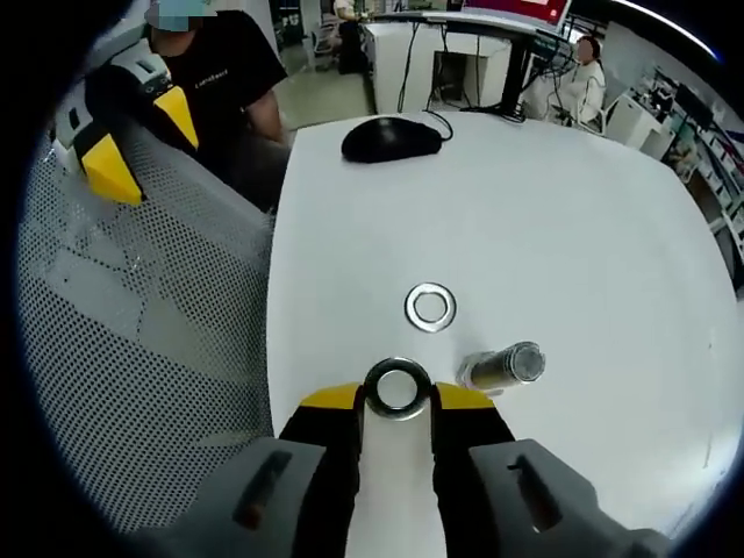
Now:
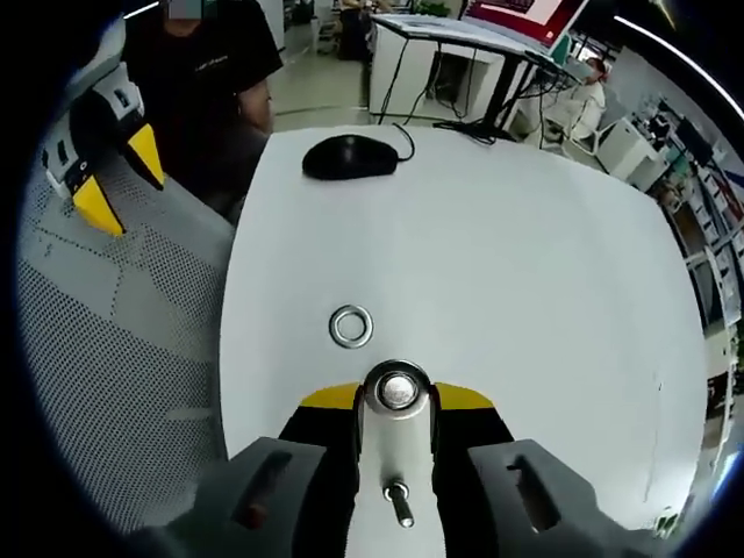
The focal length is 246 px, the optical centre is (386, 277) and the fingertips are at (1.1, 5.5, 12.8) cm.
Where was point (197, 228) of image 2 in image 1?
[230, 218]
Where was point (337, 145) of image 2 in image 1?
[376, 127]
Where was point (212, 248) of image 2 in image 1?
[248, 243]
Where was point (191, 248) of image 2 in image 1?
[224, 242]
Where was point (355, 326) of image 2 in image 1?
[435, 307]
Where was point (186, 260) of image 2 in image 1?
[218, 257]
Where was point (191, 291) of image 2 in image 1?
[225, 293]
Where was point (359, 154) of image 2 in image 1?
[399, 134]
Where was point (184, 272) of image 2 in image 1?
[216, 270]
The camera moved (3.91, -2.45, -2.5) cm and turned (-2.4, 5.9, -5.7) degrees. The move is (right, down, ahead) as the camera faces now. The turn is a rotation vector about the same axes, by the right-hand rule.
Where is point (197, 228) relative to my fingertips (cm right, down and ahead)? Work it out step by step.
Match in image 1: (230, 218)
Lens distortion: large, but it mostly cancels out here
With the camera's turn undone = (230, 218) rotated by (2.4, -5.9, 5.7) degrees = (198, 184)
Disparity in y = 184 − 228 = -44 px
Pixels from centre = 184 − 277 = -93 px
Depth = (focal length × move down − pixels from centre × move ahead) / disparity = (246 × (-2.45) − (-93) × (-2.5)) / (-44) = (-602.7 − 232.5) / (-44) = -835.2 / (-44) = 19.0 cm
Right of the camera ≈ -19.0 cm
Down from the camera ≈ -4.9 cm
From the fingertips = (right, down, depth) − fingertips = (-19.0, -4.9, 19.0) − (1.1, 5.5, 12.8) = (-20.1, -10.4, 6.2) cm
Between the fingers? no
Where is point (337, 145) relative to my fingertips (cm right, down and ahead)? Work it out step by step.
Match in image 1: (376, 127)
Lens distortion: too large to triangulate
Estimated depth ≈ 25.0 cm
Right of the camera ≈ -5.6 cm
Down from the camera ≈ -15.1 cm
From the fingertips = (right, down, depth) − fingertips = (-5.6, -15.1, 25.0) − (1.1, 5.5, 12.8) = (-6.7, -20.6, 12.2) cm
Between the fingers? no
